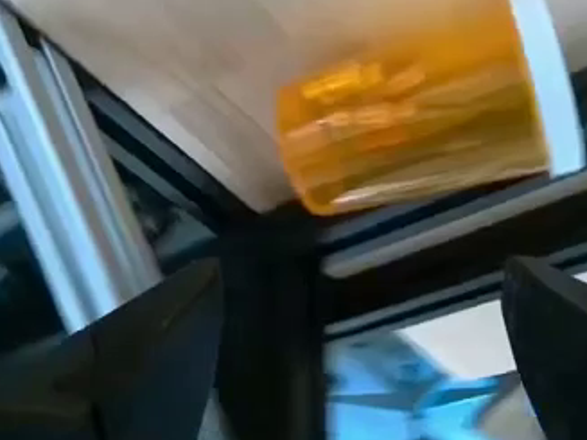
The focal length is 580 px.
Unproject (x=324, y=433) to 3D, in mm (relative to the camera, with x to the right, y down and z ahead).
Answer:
(9, 63, 176)

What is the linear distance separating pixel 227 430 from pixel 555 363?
4.10 inches

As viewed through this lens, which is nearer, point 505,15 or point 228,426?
point 505,15

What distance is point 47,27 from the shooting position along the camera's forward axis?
15.2 cm

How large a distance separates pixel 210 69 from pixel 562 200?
0.122m

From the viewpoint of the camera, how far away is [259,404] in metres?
0.175

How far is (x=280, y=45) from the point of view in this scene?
0.153m

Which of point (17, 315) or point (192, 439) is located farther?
point (17, 315)

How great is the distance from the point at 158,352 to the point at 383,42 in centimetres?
10.7

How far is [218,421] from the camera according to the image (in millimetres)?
165

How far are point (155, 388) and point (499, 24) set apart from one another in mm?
120

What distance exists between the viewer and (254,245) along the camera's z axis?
0.686ft

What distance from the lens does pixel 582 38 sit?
0.478 feet

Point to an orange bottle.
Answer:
(422,117)

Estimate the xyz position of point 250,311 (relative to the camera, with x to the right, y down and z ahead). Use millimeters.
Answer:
(-14, 29, 192)

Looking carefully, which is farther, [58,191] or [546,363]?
[58,191]

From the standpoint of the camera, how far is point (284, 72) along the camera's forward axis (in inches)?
6.30

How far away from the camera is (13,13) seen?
149 millimetres
